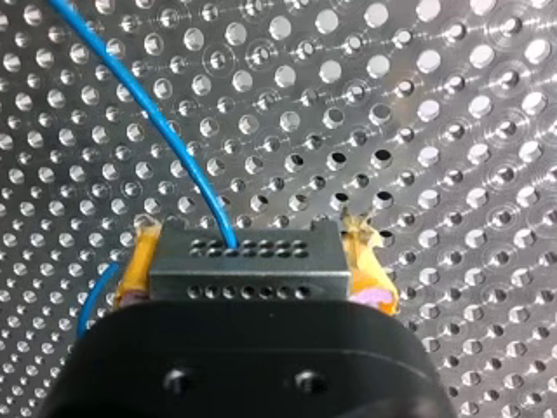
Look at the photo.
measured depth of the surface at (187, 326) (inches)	3.3
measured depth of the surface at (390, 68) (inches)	9.8
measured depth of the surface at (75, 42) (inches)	10.9
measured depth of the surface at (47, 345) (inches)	14.6
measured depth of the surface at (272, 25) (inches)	10.0
